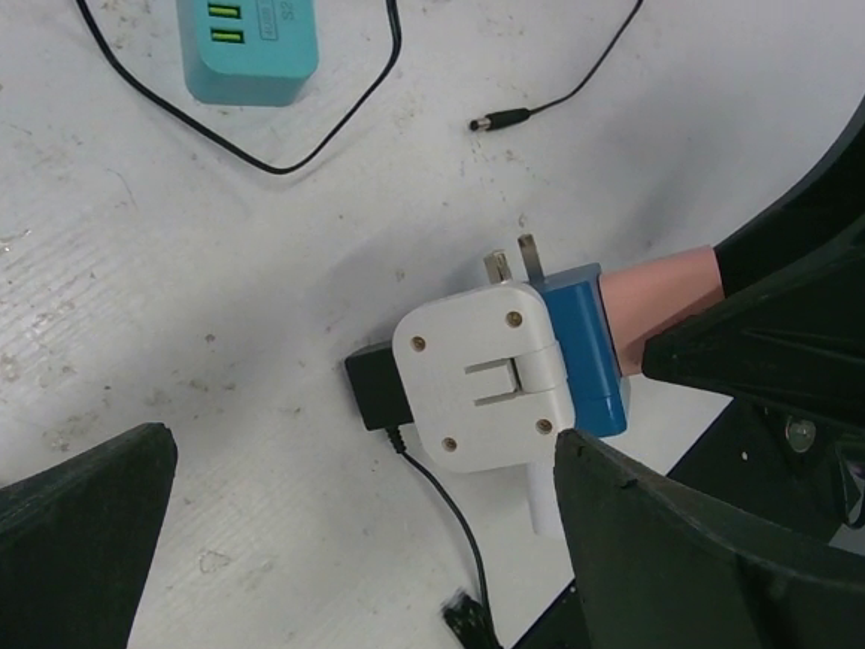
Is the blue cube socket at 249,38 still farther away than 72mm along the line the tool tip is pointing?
yes
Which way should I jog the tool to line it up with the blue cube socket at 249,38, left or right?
left
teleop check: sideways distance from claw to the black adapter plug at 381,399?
right by 3mm
